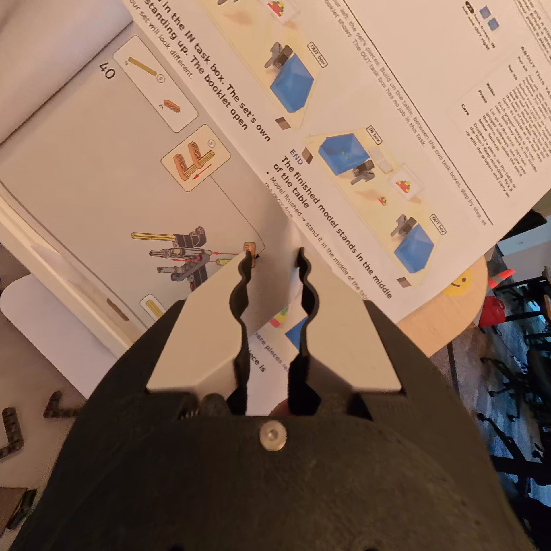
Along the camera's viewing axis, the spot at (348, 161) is 148 millimeters out.
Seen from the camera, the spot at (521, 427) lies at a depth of 2636 millimeters.
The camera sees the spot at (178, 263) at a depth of 149 millimeters.
